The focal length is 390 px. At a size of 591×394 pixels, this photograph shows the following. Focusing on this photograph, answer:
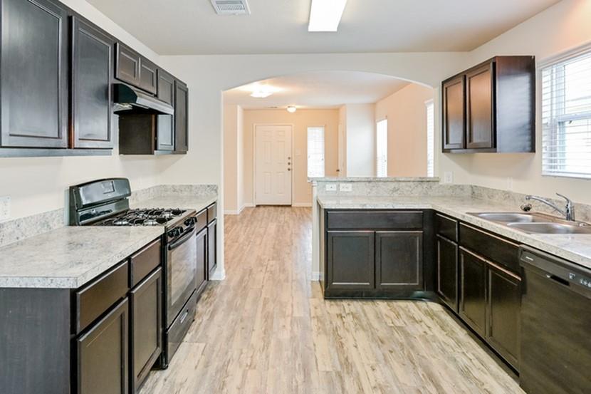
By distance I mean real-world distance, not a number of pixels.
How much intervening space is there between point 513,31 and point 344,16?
4.97 feet

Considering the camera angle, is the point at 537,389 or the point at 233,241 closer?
the point at 537,389

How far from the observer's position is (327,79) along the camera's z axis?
6188mm

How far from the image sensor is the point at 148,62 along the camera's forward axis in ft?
9.95

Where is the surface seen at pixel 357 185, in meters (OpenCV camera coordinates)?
(0.66, -0.12, 4.11)

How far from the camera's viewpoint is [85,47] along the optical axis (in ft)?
6.88

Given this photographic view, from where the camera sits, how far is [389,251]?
3.54 m

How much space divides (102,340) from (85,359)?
0.15 meters

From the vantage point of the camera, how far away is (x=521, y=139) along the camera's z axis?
3033 mm

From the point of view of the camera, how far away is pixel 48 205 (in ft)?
7.76

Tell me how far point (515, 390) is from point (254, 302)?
2.16 metres

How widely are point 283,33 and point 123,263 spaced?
2.51 m

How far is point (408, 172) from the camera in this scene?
6.63 meters

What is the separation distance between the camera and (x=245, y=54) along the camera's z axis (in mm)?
4121

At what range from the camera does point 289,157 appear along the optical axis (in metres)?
10.2

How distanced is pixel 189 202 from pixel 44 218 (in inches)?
56.2

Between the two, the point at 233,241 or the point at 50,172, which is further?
the point at 233,241

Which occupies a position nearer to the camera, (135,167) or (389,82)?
(135,167)

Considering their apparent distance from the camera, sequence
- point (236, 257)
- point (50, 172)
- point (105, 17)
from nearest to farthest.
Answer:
point (50, 172)
point (105, 17)
point (236, 257)

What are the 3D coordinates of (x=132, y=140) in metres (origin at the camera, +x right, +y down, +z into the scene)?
(-1.39, -0.48, 3.29)

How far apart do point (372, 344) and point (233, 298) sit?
4.81 ft

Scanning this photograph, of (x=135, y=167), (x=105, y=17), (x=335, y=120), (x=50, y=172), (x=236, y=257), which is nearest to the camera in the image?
(x=50, y=172)

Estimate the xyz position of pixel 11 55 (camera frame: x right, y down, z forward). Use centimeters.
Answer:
(-116, -57, 158)
